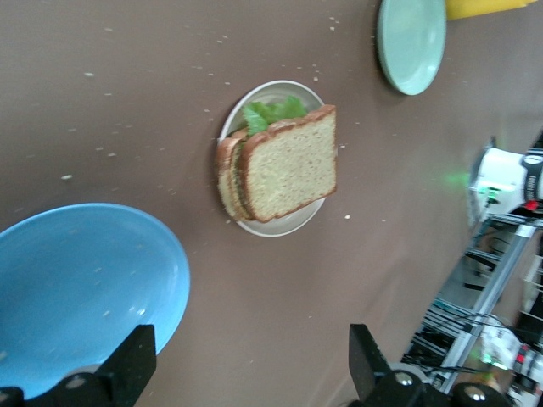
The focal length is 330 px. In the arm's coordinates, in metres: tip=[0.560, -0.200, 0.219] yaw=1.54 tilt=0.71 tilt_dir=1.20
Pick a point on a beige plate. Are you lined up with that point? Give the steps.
Beige plate: at (293, 223)
Spot straight below the gripper: (128, 223)
Offset right in the image ~ 0.219 m
Offset up in the image ~ -0.055 m
Image right, in the arm's axes = (cos(yaw), sin(yaw)) = (cos(1.54), sin(1.54)) = (0.031, 1.000)
Image up, in the arm's axes = (-sin(yaw), cos(yaw)) = (-1.000, 0.031)
Move = offset right * image right + offset up * image up = 0.219 * (0.031, 1.000) + (-0.055) * (-1.000, 0.031) = (0.062, 0.217) m
New position = tip + move = (0.560, -0.200) + (0.062, 0.217) = (0.622, 0.017) m
Distance to move = sqrt(0.062**2 + 0.217**2) = 0.226 m
Lined up (within 0.02 m)? 0.226 >= 0.02, so no
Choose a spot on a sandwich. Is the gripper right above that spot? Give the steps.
Sandwich: at (283, 165)
Spot straight below the gripper: (128, 223)
Offset right in the image ~ 0.161 m
Offset up in the image ~ 0.042 m
Image right, in the arm's axes = (cos(yaw), sin(yaw)) = (cos(1.54), sin(1.54)) = (0.031, 1.000)
Image up, in the arm's axes = (-sin(yaw), cos(yaw)) = (-1.000, 0.031)
Move = offset right * image right + offset up * image up = 0.161 * (0.031, 1.000) + 0.042 * (-1.000, 0.031) = (-0.037, 0.162) m
New position = tip + move = (0.560, -0.200) + (-0.037, 0.162) = (0.523, -0.038) m
Distance to move = sqrt((-0.037)**2 + 0.162**2) = 0.166 m
Lined up (within 0.02 m)? 0.166 >= 0.02, so no
